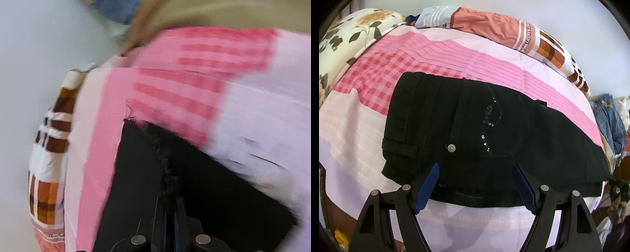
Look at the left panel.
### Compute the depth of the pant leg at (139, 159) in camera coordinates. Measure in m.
I'd estimate 0.220 m.

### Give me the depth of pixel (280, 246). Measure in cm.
Estimated at 9.9 cm.

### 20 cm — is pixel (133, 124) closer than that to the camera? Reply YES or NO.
NO

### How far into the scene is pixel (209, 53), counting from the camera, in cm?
The depth is 26.6 cm.

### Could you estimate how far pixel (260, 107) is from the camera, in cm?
The depth is 13.4 cm.

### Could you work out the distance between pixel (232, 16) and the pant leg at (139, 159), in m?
Around 0.253 m.

